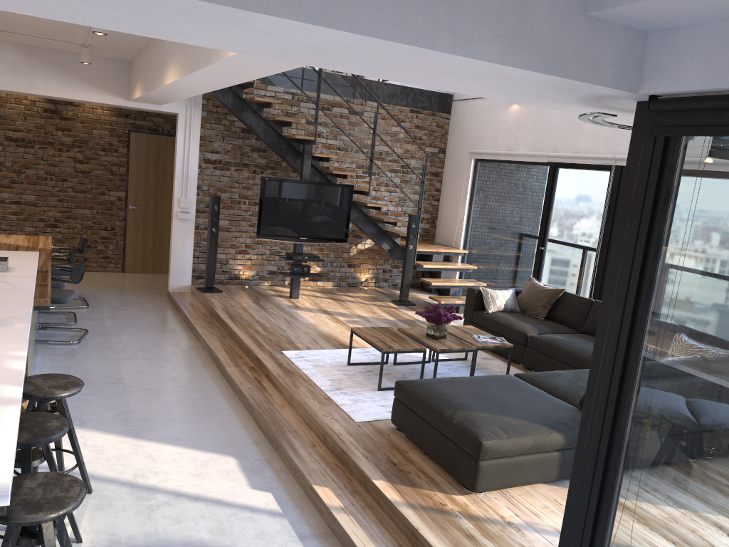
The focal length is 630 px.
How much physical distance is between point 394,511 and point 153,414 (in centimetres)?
216

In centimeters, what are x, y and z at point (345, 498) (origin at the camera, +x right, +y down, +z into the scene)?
(-11, 122, 356)

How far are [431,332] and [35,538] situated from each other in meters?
3.67

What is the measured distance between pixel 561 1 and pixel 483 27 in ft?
0.90

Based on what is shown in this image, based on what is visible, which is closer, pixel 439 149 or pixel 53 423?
pixel 53 423

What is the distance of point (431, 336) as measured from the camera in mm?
5485

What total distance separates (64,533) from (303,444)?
189 centimetres

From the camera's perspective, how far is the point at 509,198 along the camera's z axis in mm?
8320

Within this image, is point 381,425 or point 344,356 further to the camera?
point 344,356

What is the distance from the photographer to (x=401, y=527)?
10.8 ft

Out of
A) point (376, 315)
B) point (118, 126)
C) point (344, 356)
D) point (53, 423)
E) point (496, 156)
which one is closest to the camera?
point (53, 423)

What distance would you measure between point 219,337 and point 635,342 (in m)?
4.89

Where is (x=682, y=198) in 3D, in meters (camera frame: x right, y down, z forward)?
(1.01, -0.27, 2.00)

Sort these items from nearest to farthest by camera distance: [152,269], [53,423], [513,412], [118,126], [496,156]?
[53,423], [513,412], [496,156], [118,126], [152,269]

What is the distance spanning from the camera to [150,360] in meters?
5.80

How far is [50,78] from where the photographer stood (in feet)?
23.4

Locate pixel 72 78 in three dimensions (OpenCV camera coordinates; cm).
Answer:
(-334, -234, 722)

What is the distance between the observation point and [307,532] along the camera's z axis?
3.37 metres

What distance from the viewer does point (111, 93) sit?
24.4 feet

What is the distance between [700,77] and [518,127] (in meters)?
6.54

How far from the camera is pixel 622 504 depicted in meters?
2.19

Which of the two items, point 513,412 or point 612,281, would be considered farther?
point 513,412

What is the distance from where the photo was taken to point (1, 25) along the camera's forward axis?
5.83 metres
